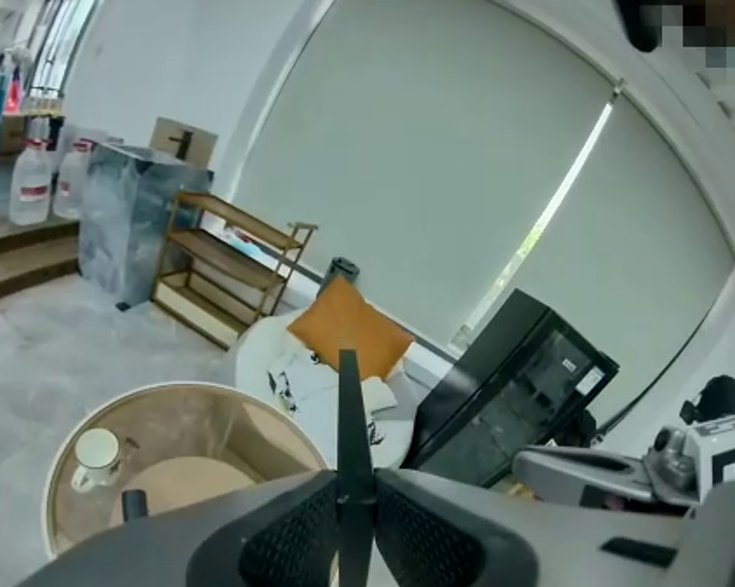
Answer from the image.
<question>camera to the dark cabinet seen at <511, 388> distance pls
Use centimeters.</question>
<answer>79.6 cm.</answer>
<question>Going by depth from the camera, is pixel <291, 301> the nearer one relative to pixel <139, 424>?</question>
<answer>No.</answer>
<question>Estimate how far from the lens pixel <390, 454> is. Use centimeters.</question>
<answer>92.7 cm.</answer>
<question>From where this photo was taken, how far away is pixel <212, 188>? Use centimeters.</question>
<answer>135.7 cm.</answer>
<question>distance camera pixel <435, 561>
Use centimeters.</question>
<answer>5.3 cm.</answer>
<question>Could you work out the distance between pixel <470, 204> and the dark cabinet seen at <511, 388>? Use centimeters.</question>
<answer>100.4 cm.</answer>
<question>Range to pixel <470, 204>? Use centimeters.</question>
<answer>139.4 cm.</answer>
